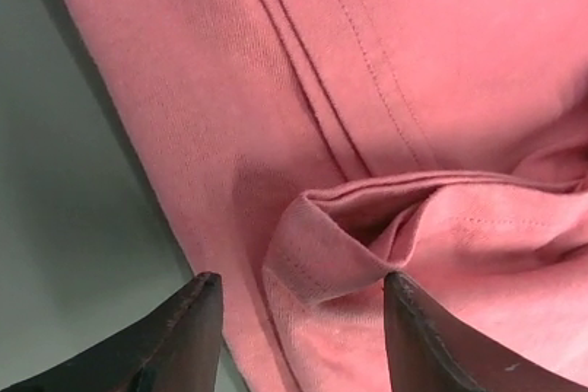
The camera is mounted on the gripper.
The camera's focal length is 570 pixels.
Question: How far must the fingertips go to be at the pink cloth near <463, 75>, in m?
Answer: 0.085 meters

